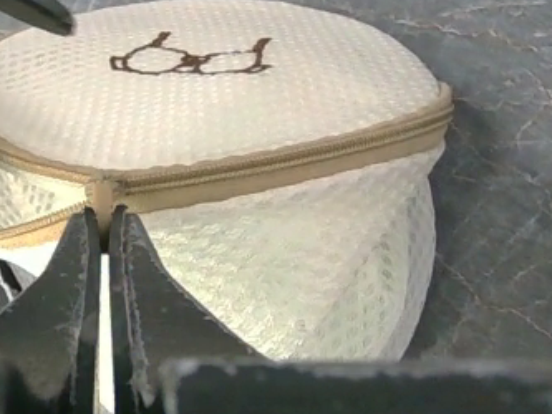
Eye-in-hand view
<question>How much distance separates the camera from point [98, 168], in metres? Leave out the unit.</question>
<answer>0.163</answer>
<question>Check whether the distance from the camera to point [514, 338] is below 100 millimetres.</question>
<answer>No</answer>
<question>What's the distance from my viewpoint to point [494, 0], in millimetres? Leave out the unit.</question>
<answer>289</answer>
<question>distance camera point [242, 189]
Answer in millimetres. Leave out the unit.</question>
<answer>176</answer>
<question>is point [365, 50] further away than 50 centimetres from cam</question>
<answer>No</answer>
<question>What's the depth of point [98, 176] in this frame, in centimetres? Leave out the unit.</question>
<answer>16.0</answer>
